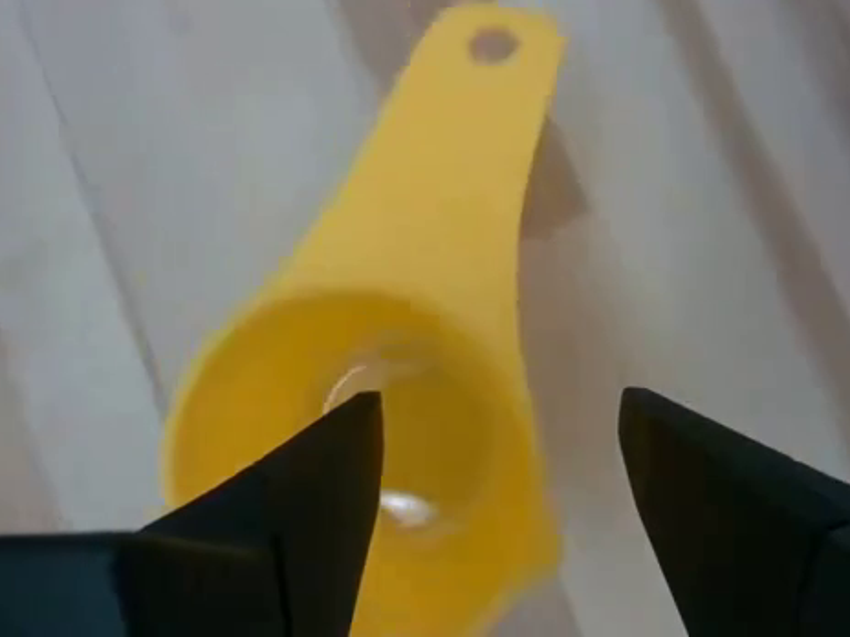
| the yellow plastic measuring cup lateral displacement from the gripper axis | 23 mm left |
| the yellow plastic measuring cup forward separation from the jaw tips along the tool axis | 23 mm |
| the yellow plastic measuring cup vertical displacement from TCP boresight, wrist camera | 13 mm up |
